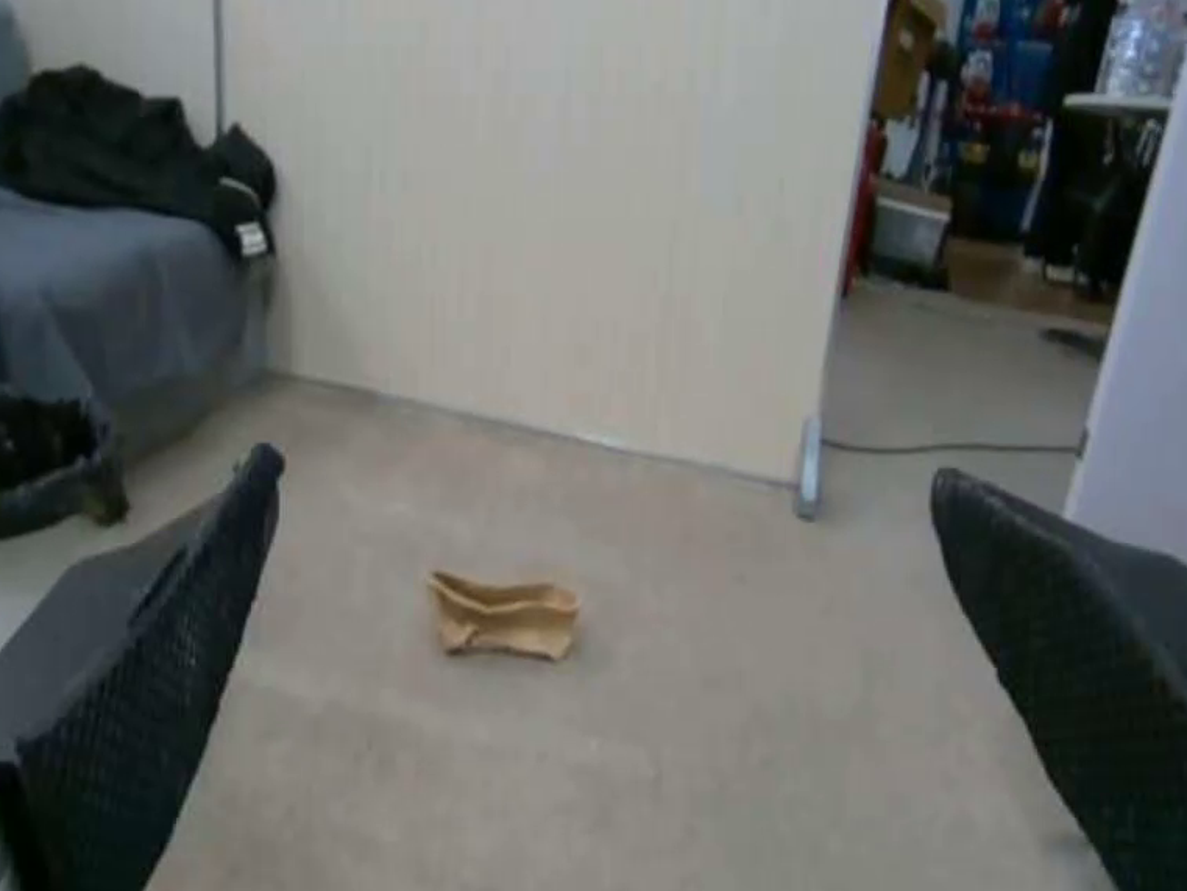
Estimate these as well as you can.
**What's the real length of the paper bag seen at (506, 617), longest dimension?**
~0.185 m.

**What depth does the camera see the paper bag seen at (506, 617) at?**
~0.984 m.

